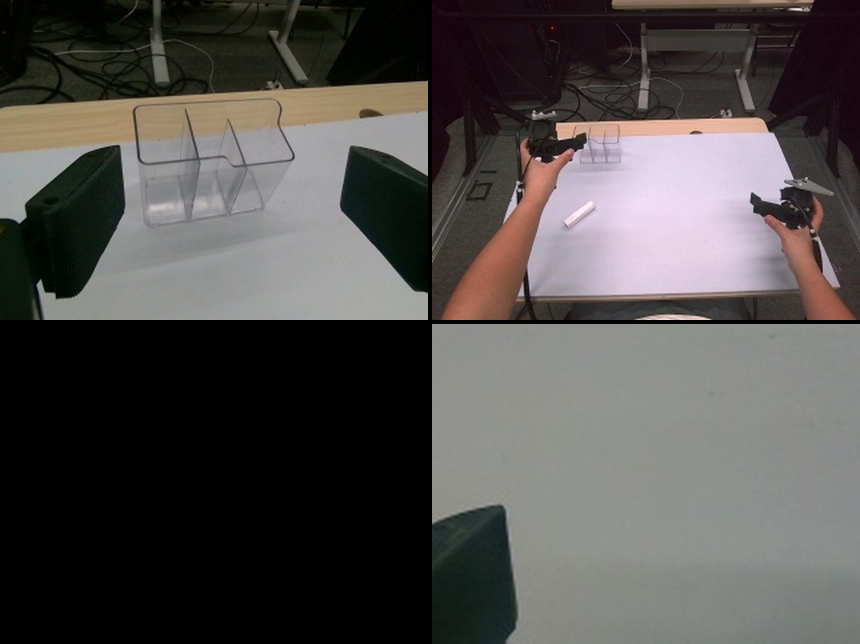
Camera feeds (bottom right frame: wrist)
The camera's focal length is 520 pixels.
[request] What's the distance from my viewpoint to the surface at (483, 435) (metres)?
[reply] 0.268 m.
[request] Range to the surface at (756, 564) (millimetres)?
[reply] 191 mm.
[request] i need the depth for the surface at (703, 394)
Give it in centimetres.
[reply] 25.4 cm.
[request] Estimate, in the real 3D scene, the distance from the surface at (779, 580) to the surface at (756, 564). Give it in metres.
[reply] 0.011 m.
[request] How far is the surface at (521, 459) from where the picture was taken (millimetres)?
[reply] 252 mm.
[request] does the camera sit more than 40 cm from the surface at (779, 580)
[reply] No.
